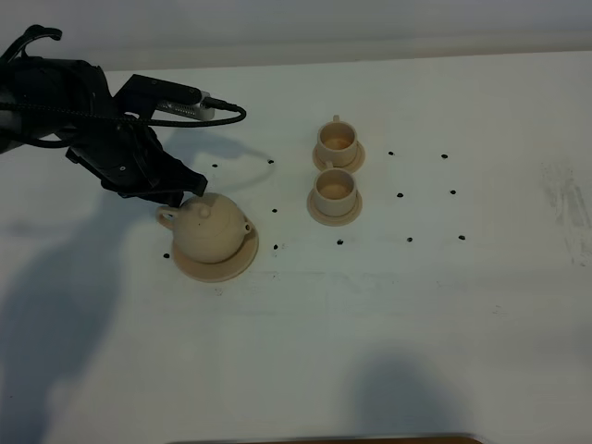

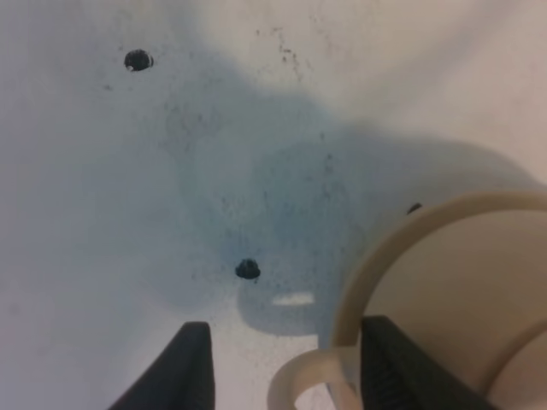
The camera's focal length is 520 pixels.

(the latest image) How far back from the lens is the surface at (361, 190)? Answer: 6.9 inches.
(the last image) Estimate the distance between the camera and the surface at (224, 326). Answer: 7.0 inches.
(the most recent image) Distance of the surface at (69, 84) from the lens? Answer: 6.6 inches.
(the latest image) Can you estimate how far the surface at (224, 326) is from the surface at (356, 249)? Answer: 2.1 inches.
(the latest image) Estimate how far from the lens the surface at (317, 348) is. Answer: 7.0 inches.
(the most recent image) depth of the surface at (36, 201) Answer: 6.8 inches.
